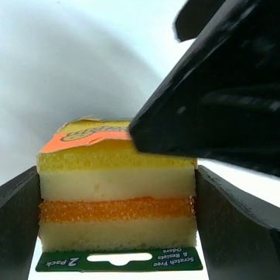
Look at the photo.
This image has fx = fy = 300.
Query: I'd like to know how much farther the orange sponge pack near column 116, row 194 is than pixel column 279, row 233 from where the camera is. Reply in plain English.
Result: That's about 2.4 inches.
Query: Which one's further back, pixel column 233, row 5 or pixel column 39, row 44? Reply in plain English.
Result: Pixel column 39, row 44 is the more distant one.
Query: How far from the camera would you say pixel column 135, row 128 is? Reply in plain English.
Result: About 4.0 inches.
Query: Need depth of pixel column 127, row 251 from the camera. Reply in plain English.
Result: Roughly 5.3 inches.
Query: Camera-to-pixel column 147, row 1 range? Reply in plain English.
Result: I'd estimate 11.1 inches.
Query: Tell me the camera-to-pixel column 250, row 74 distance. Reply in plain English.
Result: It's about 3.0 inches away.
